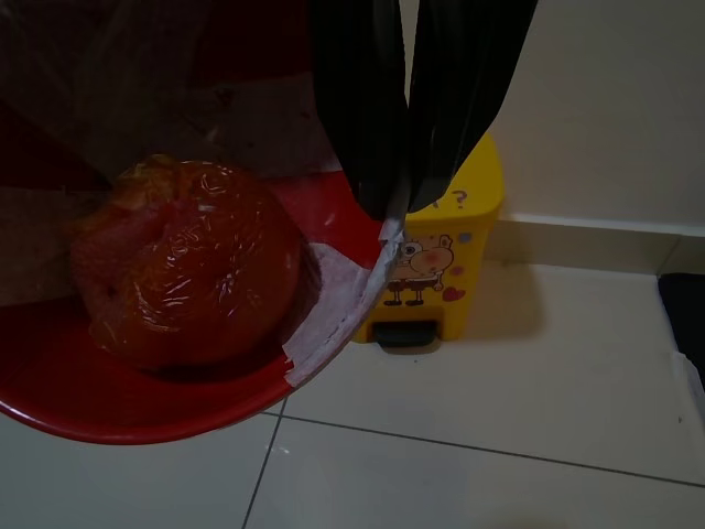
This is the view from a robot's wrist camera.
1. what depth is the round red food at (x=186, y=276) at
Around 121 mm.
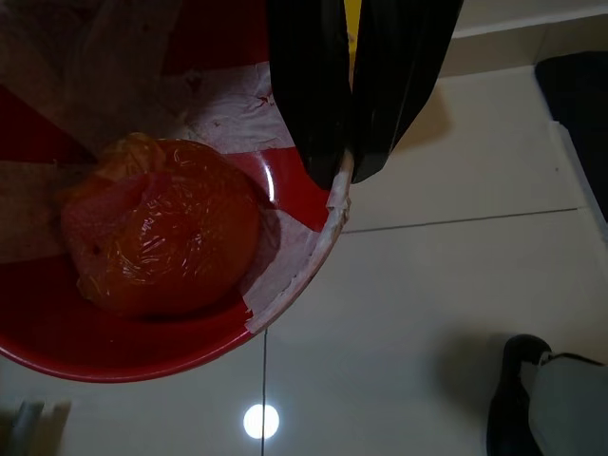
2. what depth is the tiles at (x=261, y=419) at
Around 559 mm.
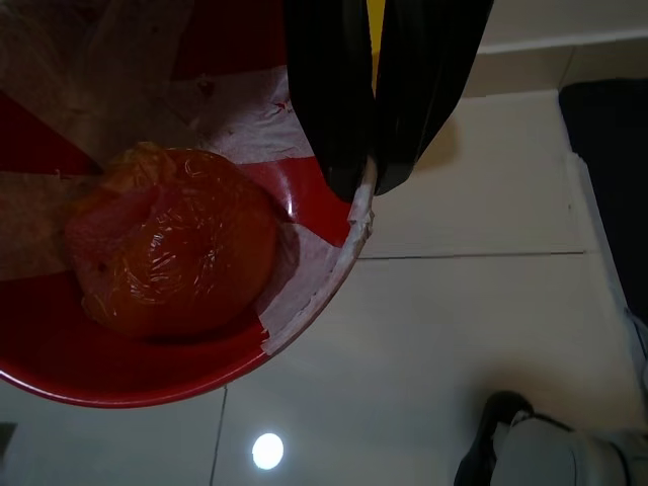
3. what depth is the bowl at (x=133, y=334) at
Around 126 mm.
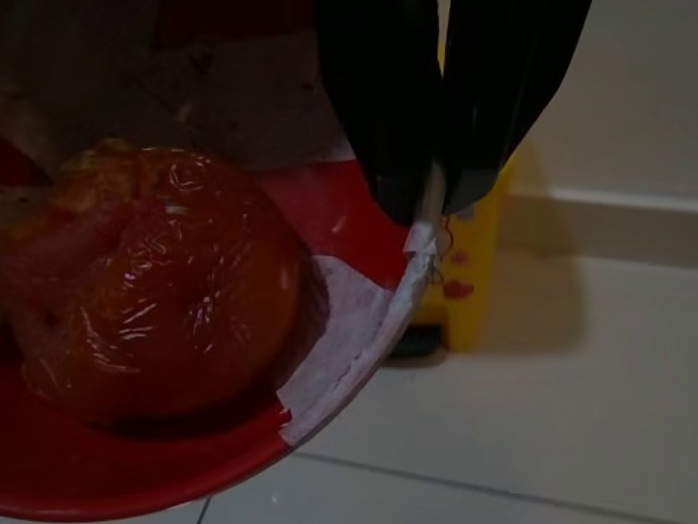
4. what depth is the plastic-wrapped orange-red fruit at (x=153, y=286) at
Around 128 mm.
